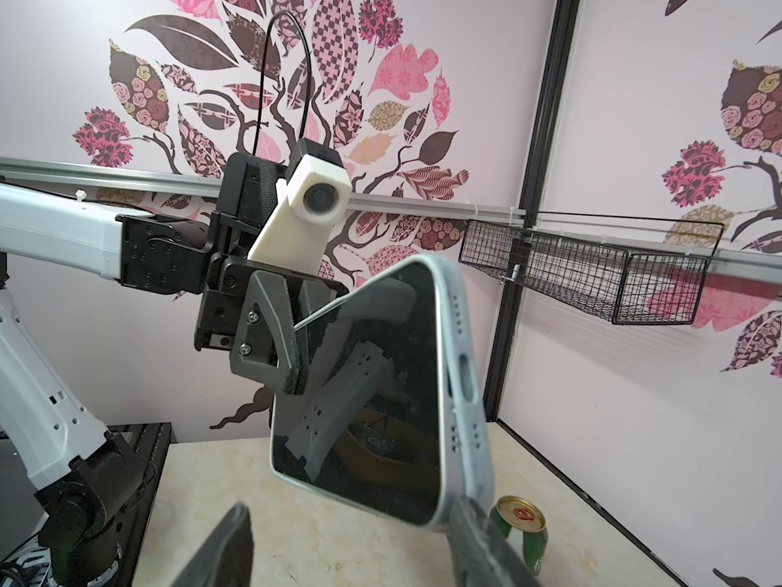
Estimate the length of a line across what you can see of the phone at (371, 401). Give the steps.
Real size: about 7.5 cm
Edge pixels: (354, 291), (389, 517)
Apparent size = sqrt((389 - 354)^2 + (517 - 291)^2) = 229 px
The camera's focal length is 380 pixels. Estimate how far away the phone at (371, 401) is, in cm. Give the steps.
Depth = focal length * real size / apparent size = 380 * 7.5 / 229 = 12.4 cm
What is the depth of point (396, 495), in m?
0.111
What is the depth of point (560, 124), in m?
0.787
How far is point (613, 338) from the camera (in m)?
0.689
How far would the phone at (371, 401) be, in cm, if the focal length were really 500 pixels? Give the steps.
Depth = focal length * real size / apparent size = 500 * 7.5 / 229 = 16.4 cm
